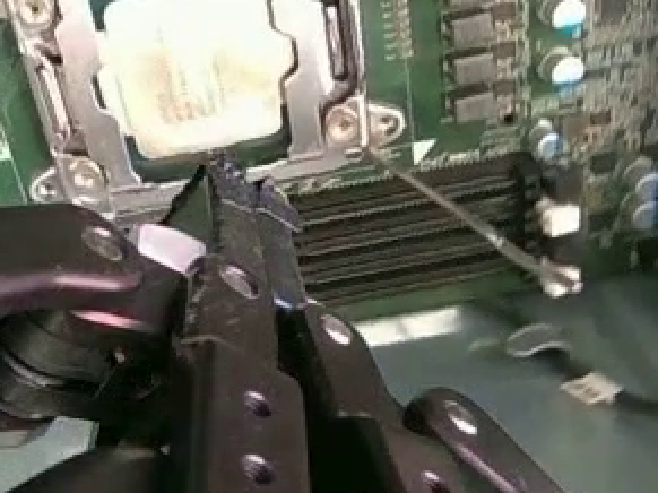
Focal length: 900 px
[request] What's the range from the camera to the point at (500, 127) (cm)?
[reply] about 25 centimetres
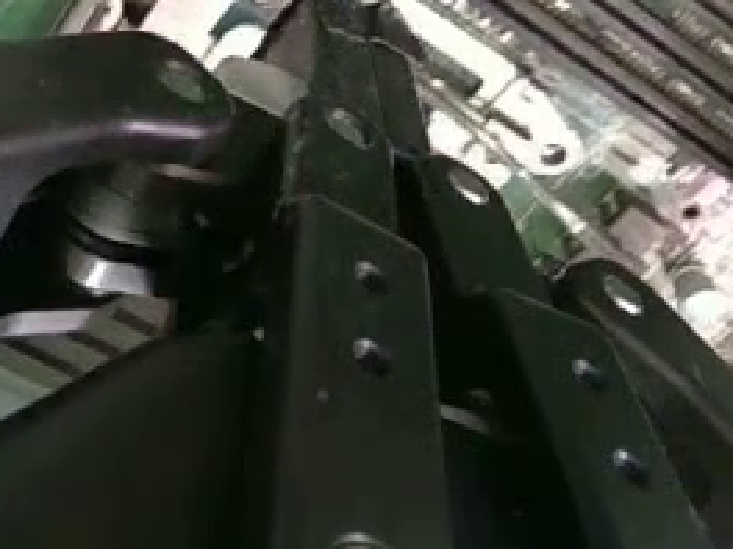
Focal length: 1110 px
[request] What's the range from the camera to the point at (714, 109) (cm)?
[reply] about 20 centimetres
